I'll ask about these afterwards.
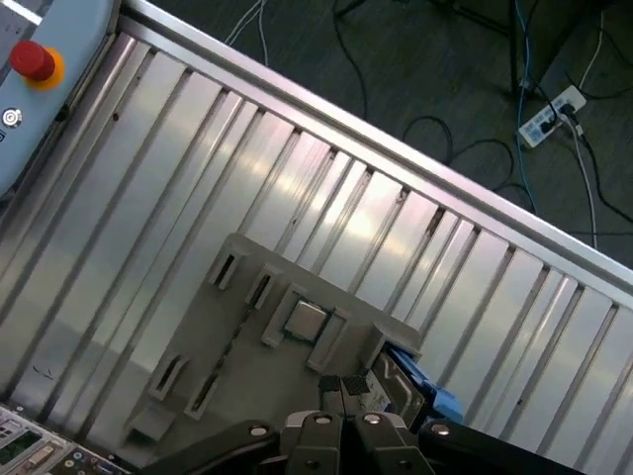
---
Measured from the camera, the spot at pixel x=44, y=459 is 32.0cm away.
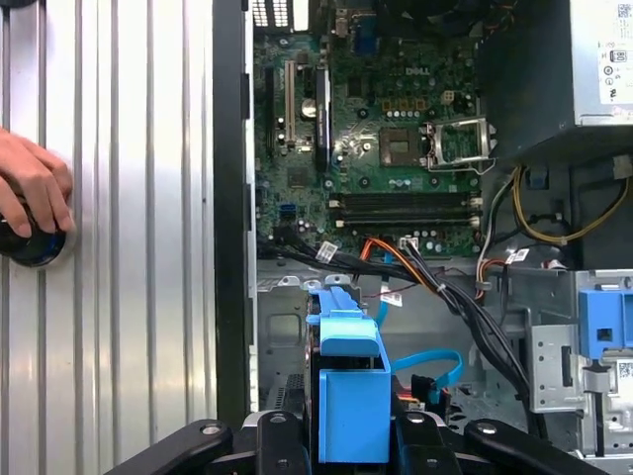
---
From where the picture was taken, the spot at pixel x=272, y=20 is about 39.8cm away.
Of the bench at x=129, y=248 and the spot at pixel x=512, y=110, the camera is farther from the bench at x=129, y=248.
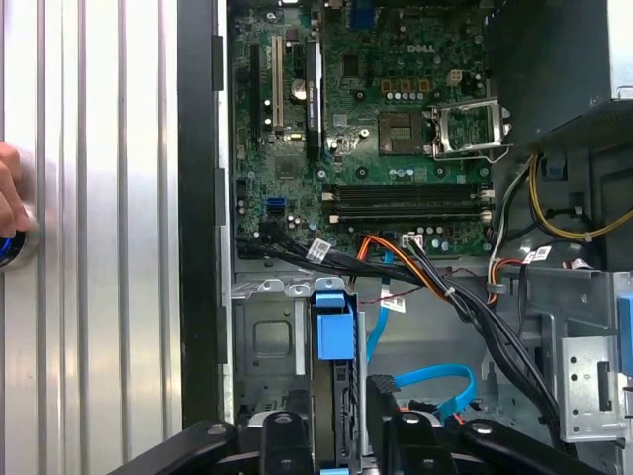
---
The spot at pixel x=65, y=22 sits 39.0cm from the camera.
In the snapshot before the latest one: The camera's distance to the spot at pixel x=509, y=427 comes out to 10.9cm.
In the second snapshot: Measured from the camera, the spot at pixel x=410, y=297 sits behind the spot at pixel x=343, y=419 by 32.7cm.
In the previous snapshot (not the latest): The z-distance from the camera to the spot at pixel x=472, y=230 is 42.1cm.
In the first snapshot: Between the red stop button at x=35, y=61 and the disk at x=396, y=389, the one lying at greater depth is the red stop button.
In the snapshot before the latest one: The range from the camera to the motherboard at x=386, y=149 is 41.9cm.
